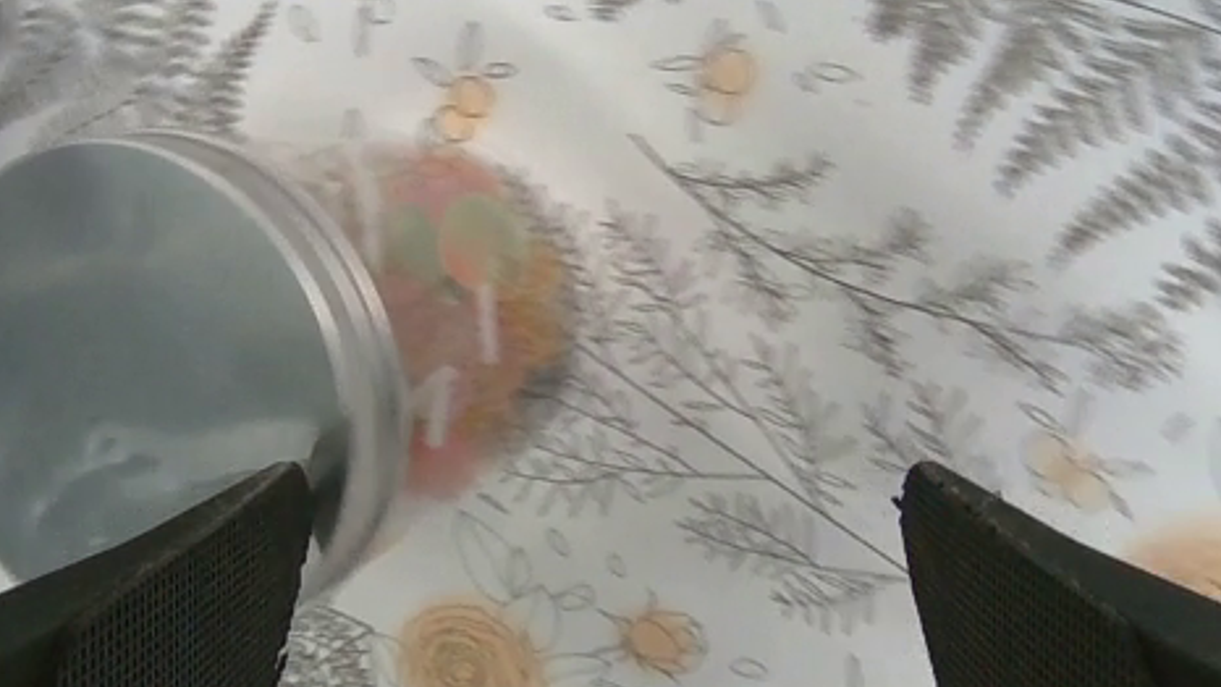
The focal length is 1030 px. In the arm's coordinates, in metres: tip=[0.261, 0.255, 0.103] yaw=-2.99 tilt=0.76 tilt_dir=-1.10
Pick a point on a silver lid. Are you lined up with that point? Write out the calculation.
Silver lid: pixel (155, 329)
Spot straight below the gripper: (722, 380)
Gap right in the picture ≈ -0.067 m
Gap up in the picture ≈ 0.021 m
Picture right, in the arm's axes = (cos(yaw), sin(yaw)) = (cos(-2.99), sin(-2.99)) = (-0.989, -0.151)
Picture up, in the arm's axes = (-sin(yaw), cos(yaw)) = (0.151, -0.989)
Move = gap right × picture right + gap up × picture up = -0.067 × (-0.989, -0.151) + 0.021 × (0.151, -0.989) = (0.069, -0.011) m
Target = tip + move = (0.261, 0.255) + (0.069, -0.011) = (0.330, 0.244) m
Length of the move = √(0.069² + (-0.011)²) = 0.070 m
Lined up (within 0.02 m)? 0.070 ≥ 0.02, so no
